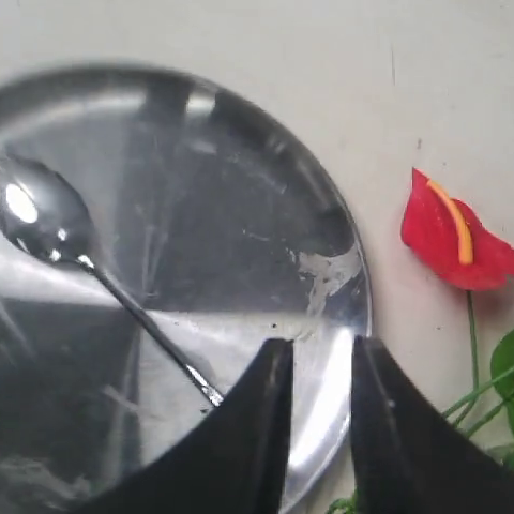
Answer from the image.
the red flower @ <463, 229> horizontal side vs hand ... right
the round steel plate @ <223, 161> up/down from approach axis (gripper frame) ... 0.6cm up
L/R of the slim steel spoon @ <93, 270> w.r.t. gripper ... left
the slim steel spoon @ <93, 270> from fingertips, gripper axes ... 12.0cm left, then 4.2cm down, then 15.3cm forward
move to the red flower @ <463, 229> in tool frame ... 8.9cm right, then 4.2cm down, then 21.3cm forward
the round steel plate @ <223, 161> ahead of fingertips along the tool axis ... 20.0cm
